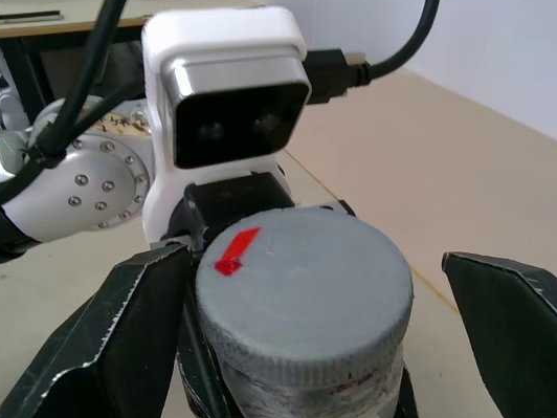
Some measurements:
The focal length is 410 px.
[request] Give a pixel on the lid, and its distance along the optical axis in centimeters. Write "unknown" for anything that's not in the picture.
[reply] 302,277, 9.0 cm
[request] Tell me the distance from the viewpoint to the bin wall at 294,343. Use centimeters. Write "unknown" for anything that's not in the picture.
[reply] unknown
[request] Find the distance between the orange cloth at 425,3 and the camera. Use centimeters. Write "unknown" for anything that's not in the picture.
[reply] unknown
